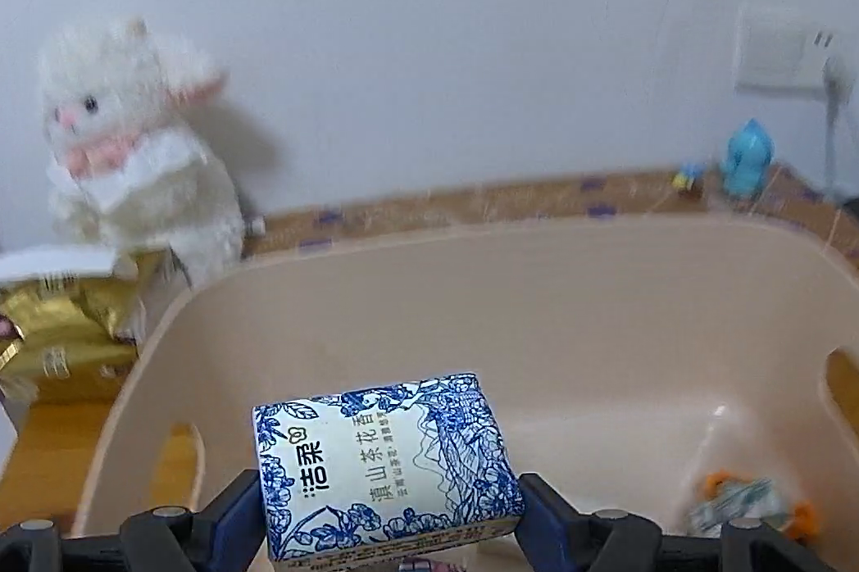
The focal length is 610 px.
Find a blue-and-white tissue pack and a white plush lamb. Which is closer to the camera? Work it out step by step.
Blue-and-white tissue pack: pixel (371, 474), depth ≈ 14.1 cm
White plush lamb: pixel (134, 179), depth ≈ 39.0 cm
Compare the depths: 14.1 < 39.0
Answer: blue-and-white tissue pack
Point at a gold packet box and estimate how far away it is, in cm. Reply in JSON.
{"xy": [70, 323], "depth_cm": 36.6}
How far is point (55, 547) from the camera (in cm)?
8.1
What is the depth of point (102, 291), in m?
0.363
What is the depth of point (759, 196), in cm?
51.5
